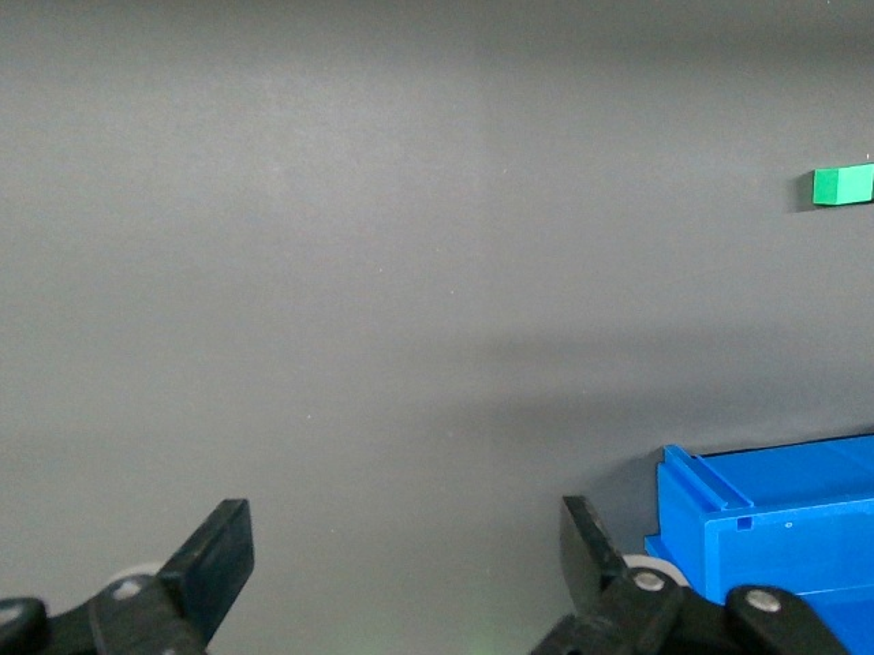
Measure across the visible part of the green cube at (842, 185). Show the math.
Physical span ≈ 3.5 cm
Endpoints: (841, 168), (845, 203)
Span in the image = √((845 − 841)² + (203 − 168)²) = 35 px
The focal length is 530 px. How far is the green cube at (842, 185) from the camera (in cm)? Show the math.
Depth = focal length × physical span ÷ span in the image = 530 × 3.5 ÷ 35 = 53.0 cm
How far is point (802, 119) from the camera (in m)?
0.534
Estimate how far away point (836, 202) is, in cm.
52.3
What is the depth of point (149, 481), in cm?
60.8
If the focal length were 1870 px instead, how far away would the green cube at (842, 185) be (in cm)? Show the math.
Depth = focal length × physical span ÷ span in the image = 1870 × 3.5 ÷ 35 = 187.0 cm
